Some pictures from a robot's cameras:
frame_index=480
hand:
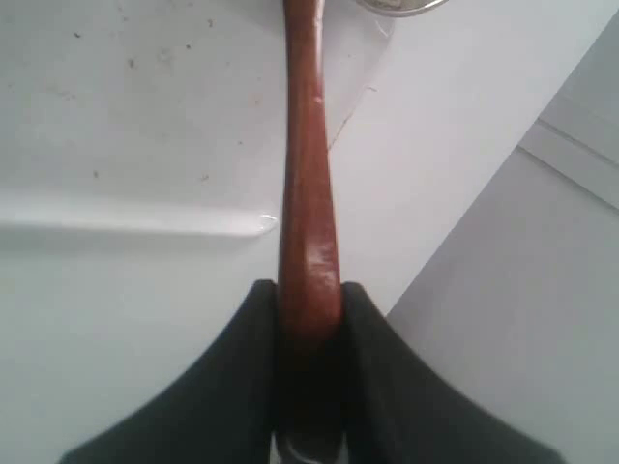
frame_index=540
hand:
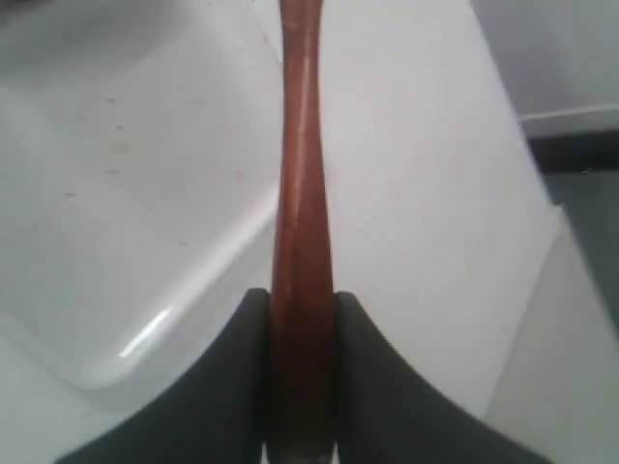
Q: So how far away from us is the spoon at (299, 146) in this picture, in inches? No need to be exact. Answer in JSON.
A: {"result_in": 4}
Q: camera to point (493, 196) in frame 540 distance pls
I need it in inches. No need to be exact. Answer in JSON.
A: {"result_in": 23}
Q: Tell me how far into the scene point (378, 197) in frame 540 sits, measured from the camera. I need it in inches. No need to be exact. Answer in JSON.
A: {"result_in": 18}
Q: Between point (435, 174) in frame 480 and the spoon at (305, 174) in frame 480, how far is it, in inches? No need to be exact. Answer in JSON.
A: {"result_in": 16}
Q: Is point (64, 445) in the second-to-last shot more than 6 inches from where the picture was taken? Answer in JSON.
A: {"result": true}
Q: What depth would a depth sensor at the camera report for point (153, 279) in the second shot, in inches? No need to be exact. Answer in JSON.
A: {"result_in": 12}
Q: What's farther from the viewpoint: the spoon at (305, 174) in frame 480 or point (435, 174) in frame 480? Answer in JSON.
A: {"result": "point (435, 174) in frame 480"}
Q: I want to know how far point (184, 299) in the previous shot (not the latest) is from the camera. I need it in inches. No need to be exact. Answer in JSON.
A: {"result_in": 14}
